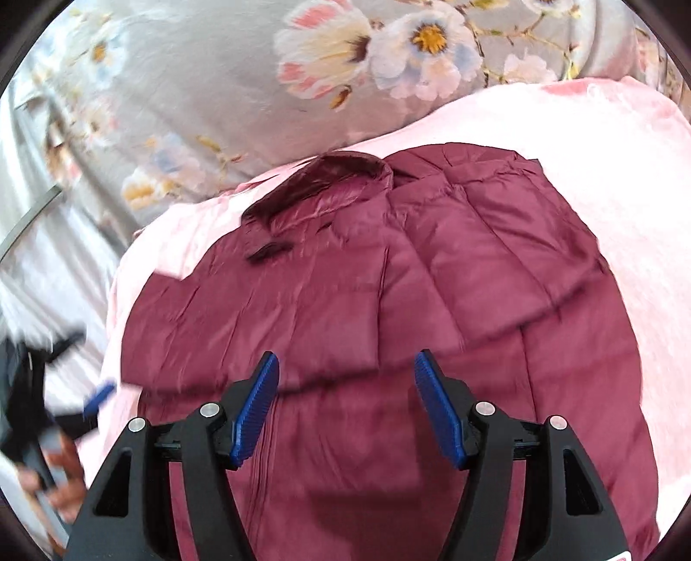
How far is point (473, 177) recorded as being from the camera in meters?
0.20

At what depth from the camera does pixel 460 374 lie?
13.6 centimetres

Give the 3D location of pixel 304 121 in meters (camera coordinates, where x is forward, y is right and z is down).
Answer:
(0.421, -0.080, -0.313)

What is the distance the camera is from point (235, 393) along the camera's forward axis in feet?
0.28

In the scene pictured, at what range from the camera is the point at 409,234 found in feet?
0.70

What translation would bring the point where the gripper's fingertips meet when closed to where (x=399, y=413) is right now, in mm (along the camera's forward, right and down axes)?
(8, 28, 33)

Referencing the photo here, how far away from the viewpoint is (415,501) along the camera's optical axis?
0.10 meters

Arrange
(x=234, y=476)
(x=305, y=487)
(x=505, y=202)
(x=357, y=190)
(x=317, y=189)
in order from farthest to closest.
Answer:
(x=317, y=189) > (x=357, y=190) > (x=505, y=202) > (x=234, y=476) > (x=305, y=487)

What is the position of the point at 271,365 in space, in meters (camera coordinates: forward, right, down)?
(0.108, -0.033, 0.033)

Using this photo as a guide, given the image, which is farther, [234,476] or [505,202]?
[505,202]

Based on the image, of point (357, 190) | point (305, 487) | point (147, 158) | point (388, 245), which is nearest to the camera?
point (305, 487)

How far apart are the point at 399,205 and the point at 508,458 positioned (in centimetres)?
21.9

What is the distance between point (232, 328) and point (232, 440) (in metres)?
0.21

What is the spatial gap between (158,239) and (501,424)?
68.1 centimetres

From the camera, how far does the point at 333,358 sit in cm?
18.5

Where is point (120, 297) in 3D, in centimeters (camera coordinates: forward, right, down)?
(48.9, -57.3, 1.9)

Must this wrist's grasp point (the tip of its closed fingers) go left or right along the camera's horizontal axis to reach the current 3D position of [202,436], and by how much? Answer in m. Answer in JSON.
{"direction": "left", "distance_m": 0.043}

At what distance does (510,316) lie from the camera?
141mm

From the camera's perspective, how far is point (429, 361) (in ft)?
0.34

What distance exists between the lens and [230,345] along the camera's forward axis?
0.24m

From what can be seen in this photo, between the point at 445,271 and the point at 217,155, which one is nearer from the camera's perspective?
the point at 445,271

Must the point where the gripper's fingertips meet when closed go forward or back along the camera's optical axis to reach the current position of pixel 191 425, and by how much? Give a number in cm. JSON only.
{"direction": "back", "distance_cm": 6.7}

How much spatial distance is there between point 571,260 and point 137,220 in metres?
0.90

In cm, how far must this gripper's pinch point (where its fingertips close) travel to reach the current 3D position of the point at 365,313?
7.3

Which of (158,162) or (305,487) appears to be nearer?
(305,487)

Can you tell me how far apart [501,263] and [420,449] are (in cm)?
12.9

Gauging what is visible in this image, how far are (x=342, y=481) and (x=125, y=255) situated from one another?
76.7 cm
